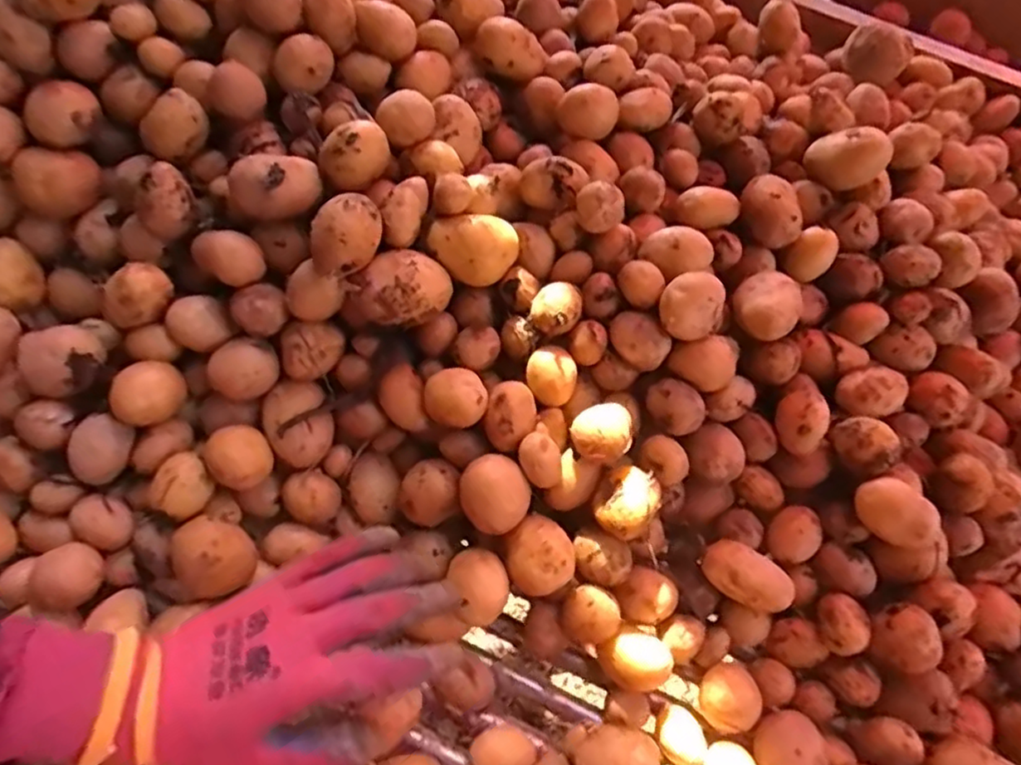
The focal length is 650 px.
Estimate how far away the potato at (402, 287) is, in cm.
44.8
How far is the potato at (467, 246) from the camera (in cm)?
46.0
